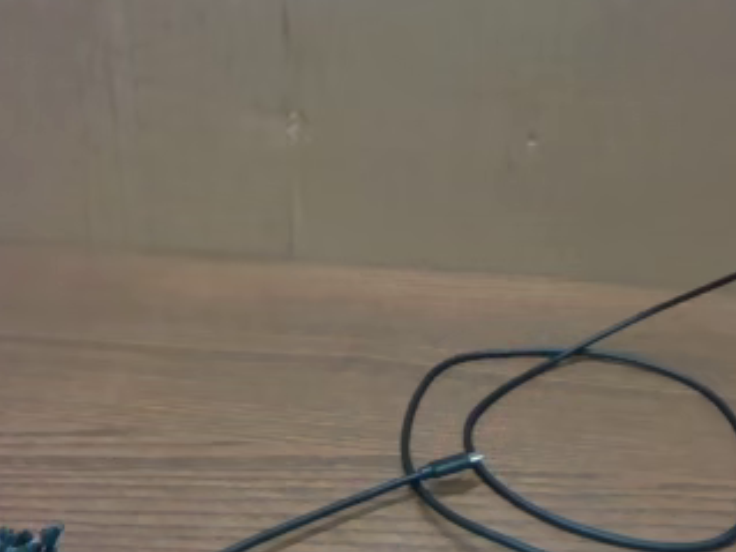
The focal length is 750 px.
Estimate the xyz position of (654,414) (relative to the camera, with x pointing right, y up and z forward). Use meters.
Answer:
(0.173, -0.084, 0.437)

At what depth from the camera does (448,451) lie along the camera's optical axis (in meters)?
0.408

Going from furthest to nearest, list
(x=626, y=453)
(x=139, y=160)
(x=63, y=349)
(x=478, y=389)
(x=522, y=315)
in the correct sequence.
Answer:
(x=139, y=160)
(x=522, y=315)
(x=63, y=349)
(x=478, y=389)
(x=626, y=453)

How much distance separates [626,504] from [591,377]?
0.398 ft

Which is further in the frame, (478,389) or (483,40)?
(483,40)

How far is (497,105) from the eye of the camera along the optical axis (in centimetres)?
58.1

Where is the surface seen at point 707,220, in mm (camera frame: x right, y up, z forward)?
(273, 45, 583)

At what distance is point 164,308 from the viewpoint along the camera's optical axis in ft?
1.874

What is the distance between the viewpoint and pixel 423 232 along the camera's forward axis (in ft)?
2.068

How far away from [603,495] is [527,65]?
13.13 inches

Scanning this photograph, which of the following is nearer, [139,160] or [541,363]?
[541,363]

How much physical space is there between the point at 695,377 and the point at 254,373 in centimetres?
28.8

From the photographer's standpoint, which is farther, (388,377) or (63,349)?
(63,349)

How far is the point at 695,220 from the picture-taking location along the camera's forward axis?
0.585 meters

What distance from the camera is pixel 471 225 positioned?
24.42 inches

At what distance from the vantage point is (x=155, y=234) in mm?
673

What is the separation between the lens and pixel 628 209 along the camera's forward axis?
59.2 cm

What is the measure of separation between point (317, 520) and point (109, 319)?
0.268 metres

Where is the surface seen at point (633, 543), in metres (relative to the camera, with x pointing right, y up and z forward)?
(0.125, -0.126, 0.339)

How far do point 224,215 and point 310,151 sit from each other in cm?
9.7

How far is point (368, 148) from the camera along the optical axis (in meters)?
0.612

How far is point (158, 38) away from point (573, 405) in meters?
0.425

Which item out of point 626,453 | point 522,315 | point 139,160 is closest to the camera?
point 626,453
